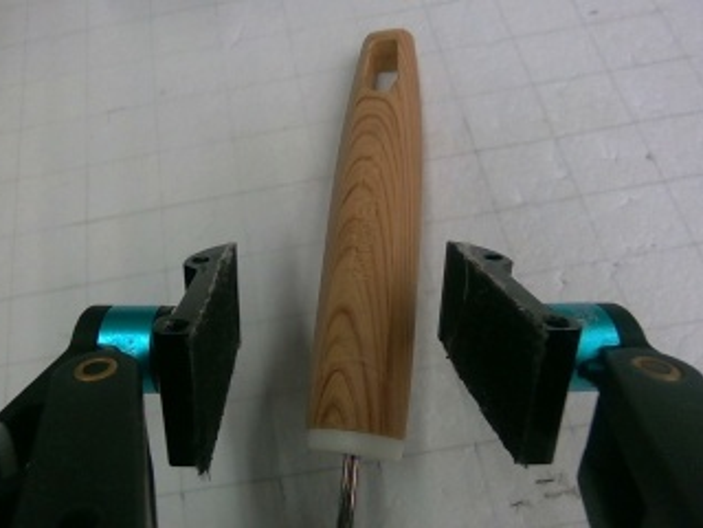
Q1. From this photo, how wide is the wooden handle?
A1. roughly 2.2 cm

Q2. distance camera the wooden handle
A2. roughly 10.2 cm

